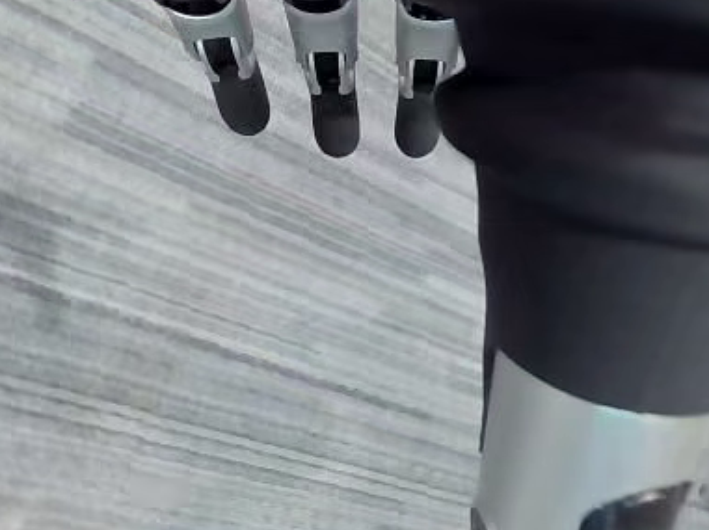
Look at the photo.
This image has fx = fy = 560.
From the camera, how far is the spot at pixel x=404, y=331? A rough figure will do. Roughly 65 cm.
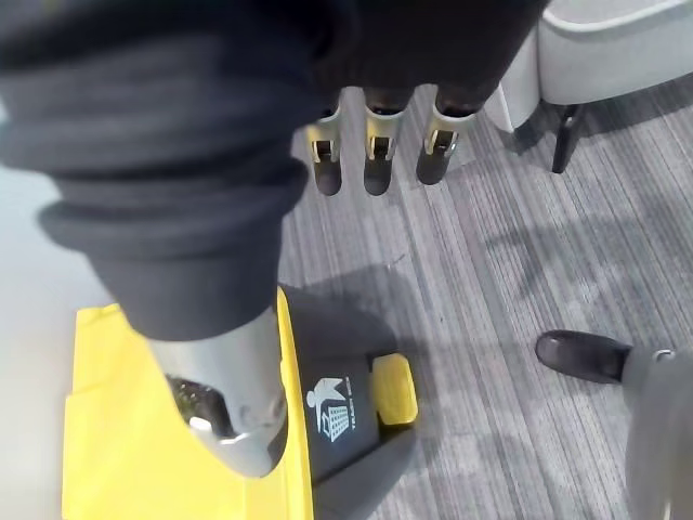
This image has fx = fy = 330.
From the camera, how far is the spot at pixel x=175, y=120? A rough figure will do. Roughly 4 cm.
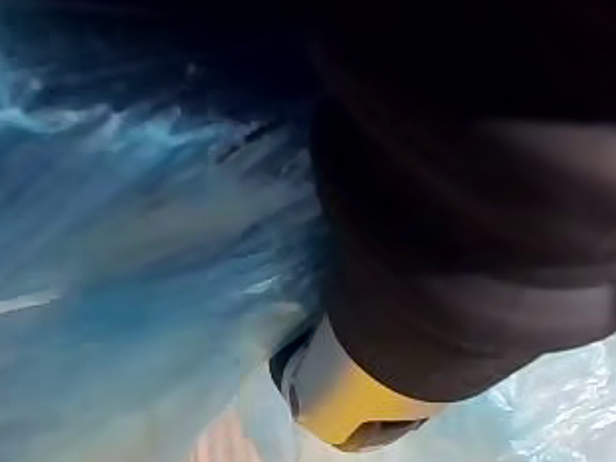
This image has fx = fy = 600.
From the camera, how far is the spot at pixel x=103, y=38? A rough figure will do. Roughly 9 cm.
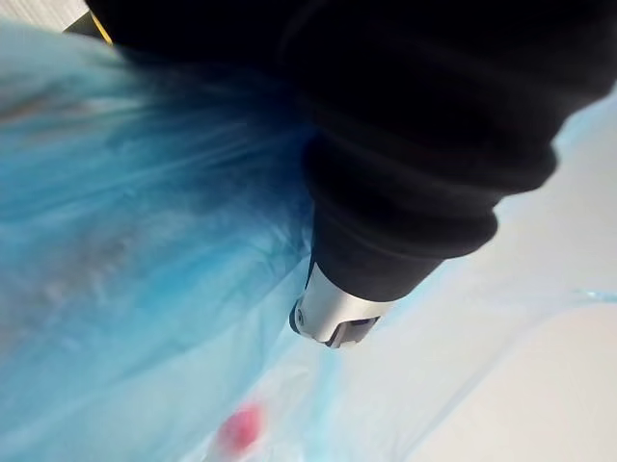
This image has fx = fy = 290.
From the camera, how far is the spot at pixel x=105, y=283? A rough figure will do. Roughly 12 cm.
